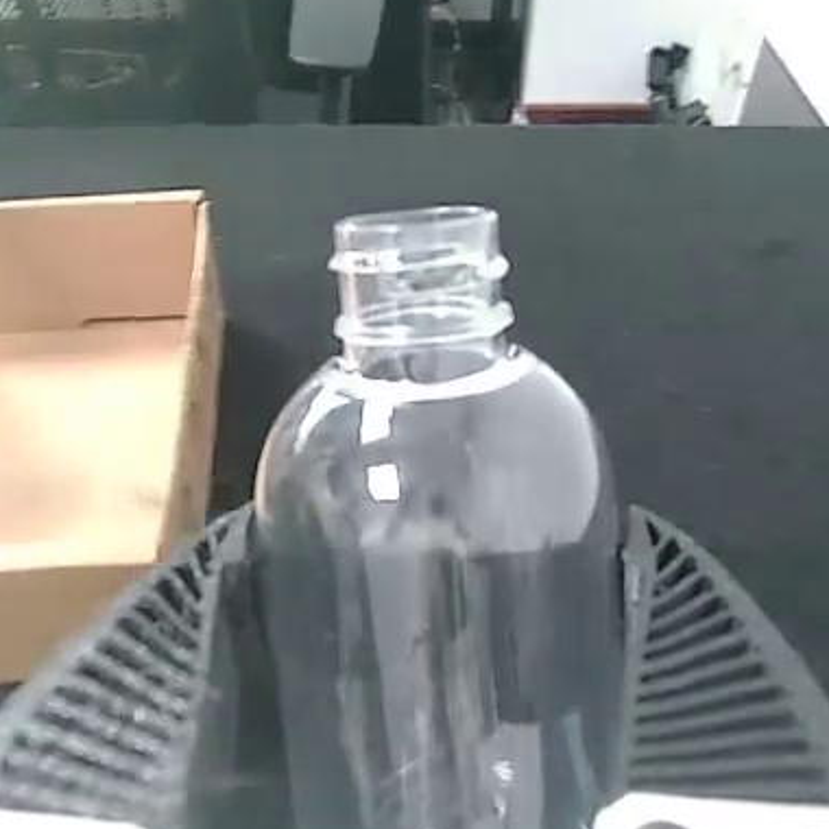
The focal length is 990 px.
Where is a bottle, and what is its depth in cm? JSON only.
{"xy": [437, 507], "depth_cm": 10.4}
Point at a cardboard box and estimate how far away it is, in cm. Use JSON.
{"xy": [38, 467], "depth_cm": 29.9}
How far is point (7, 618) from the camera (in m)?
0.240
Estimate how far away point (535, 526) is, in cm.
10.6
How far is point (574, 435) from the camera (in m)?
0.112
